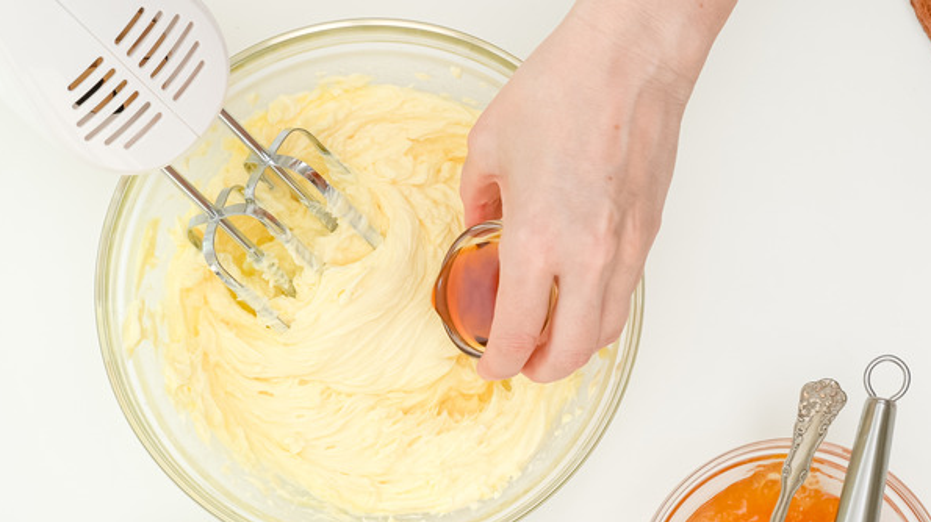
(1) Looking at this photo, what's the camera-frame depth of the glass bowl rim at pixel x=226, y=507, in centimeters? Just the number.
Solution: 53.6
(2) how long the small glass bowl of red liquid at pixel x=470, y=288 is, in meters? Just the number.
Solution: 0.057
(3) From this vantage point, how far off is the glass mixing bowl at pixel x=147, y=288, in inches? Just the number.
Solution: 21.7
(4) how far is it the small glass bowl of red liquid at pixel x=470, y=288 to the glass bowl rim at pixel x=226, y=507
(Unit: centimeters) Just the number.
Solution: 15.0
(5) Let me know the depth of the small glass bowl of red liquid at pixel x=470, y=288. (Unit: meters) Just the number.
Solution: 0.526
